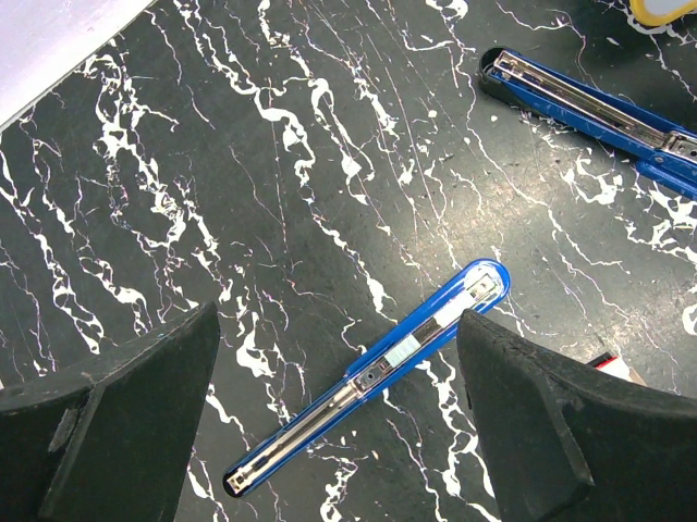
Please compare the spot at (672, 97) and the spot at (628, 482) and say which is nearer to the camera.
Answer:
spot at (628, 482)
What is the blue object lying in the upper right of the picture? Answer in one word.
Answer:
Stapler
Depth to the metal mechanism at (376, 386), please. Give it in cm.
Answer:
32.4
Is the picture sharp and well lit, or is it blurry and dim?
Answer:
The picture is fairly sharp and well lit, with a soft glare on the dark surface.
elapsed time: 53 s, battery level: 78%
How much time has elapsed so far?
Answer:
So far, 53 seconds have elapsed.
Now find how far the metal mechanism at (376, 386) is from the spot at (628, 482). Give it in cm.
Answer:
27.0
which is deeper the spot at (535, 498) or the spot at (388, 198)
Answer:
spot at (388, 198)
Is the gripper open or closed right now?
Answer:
The gripper is open, with a wide gap between its two dark jaws.
